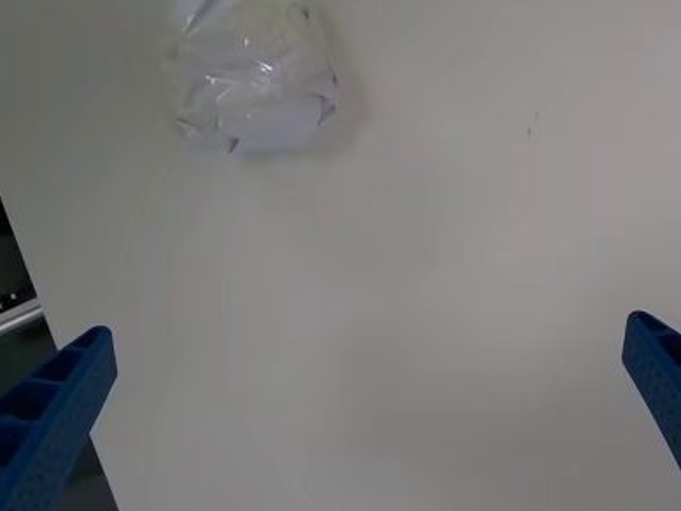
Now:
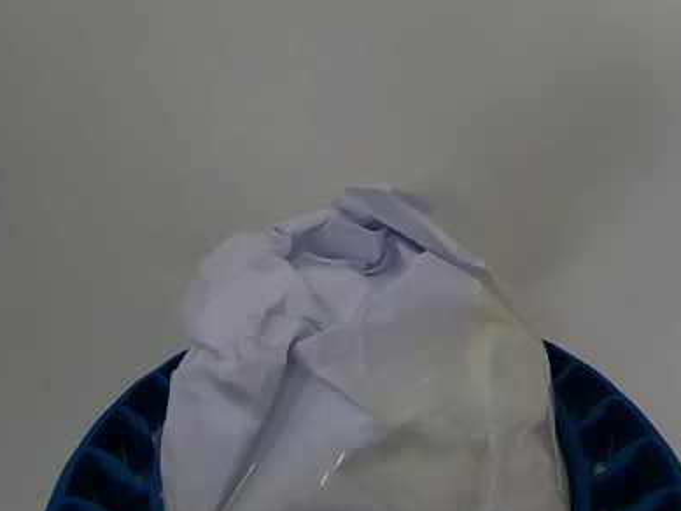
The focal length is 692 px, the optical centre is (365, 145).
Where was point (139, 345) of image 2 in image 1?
[155, 72]
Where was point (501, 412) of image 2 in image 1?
[288, 5]
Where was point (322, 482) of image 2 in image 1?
[226, 12]
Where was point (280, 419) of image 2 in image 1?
[214, 4]
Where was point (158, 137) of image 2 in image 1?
out of view
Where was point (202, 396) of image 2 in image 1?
[188, 6]
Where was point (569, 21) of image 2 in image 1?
out of view
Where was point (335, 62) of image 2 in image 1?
out of view
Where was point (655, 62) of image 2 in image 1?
out of view
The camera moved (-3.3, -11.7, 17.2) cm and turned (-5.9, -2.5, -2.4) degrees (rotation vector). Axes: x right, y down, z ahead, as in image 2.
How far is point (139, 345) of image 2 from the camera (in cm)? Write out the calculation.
In image 1: (155, 72)
Lens distortion: small
Without the rotation = (155, 72) rotated by (5.9, 2.5, 2.4) degrees = (189, -8)
Disparity in y = -8 - 345 = -353 px
Pixels from centre = -8 - 145 = -153 px
Depth = (focal length * move down - pixels from centre * move ahead) / disparity = (692 * (-11.7) - (-153) * 17.2) / (-353) = (-8096.4 - (-2631.6)) / (-353) = -5464.8 / (-353) = 15.5 cm
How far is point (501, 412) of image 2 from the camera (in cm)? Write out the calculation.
In image 1: (288, 5)
Lens distortion: small
Without the rotation = (288, 5) rotated by (5.9, 2.5, 2.4) degrees = (324, -73)
Disparity in y = -73 - 412 = -485 px
Pixels from centre = -73 - 145 = -218 px
Depth = (focal length * move down - pixels from centre * move ahead) / disparity = (692 * (-11.7) - (-218) * 17.2) / (-485) = (-8096.4 - (-3749.6)) / (-485) = -4346.8 / (-485) = 9.0 cm
